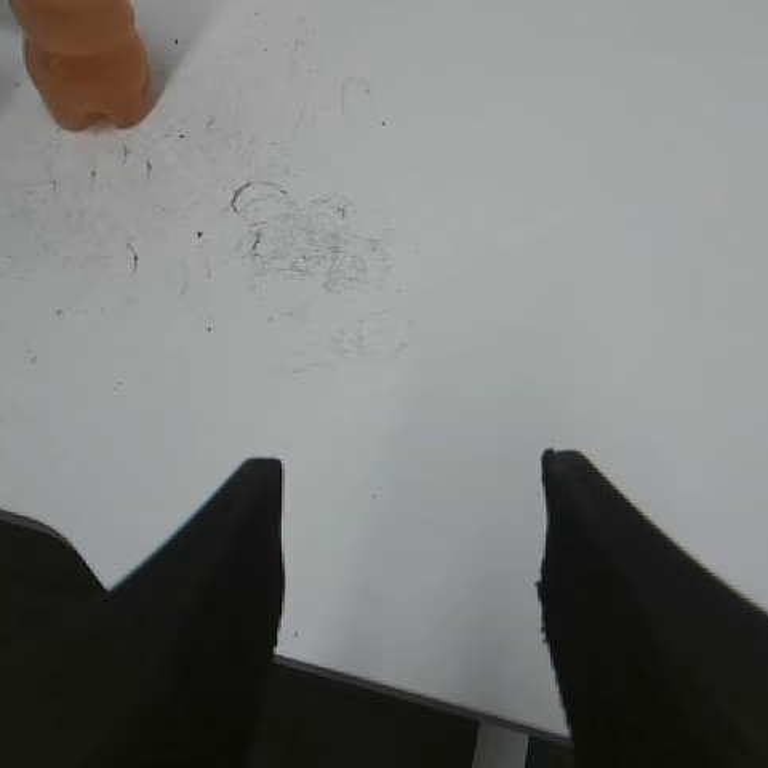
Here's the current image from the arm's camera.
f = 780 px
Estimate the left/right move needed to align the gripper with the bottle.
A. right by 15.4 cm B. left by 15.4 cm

B

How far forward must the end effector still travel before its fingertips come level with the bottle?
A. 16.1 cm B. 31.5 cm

B

